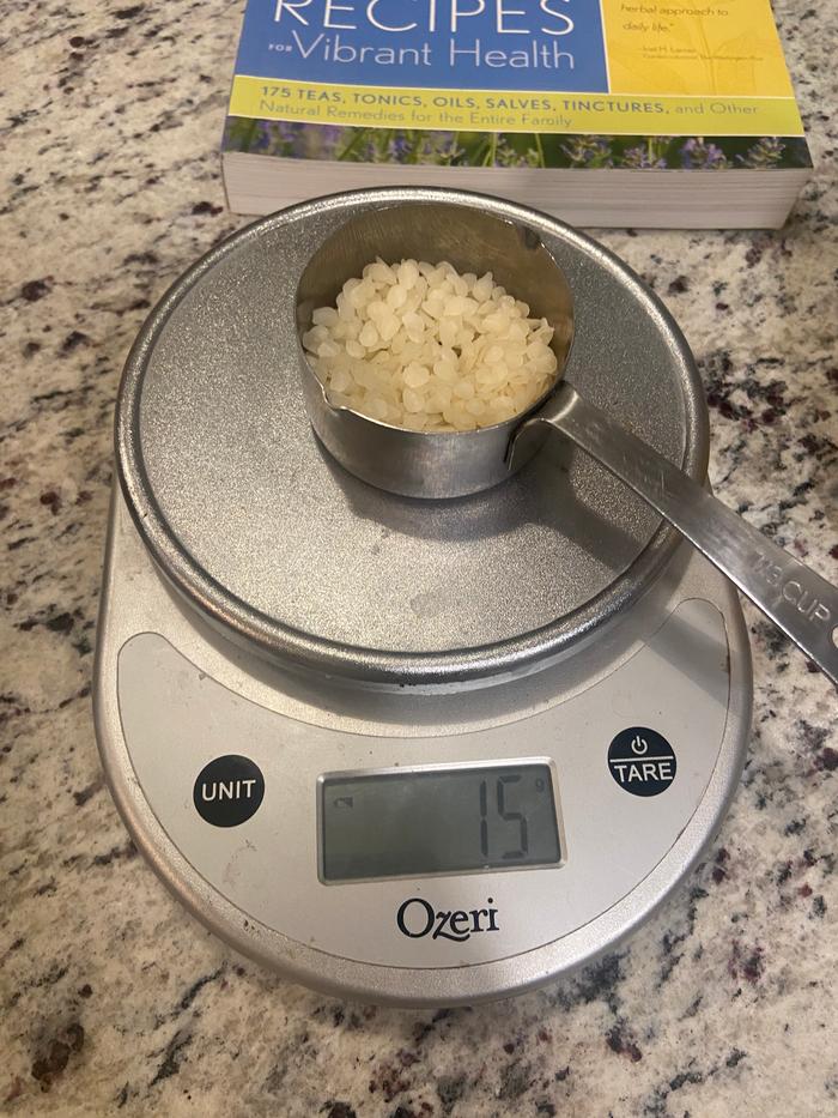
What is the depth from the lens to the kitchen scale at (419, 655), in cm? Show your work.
Edge pixels: (419, 189), (419, 1004)
Real size across the view ≈ 19.2 cm
Size in the image = 1004 - 189 = 815 px
Focal length ≈ 980 px
Depth = focal length * real size / size in the image = 980 * 19.2 / 815 = 23.1 cm
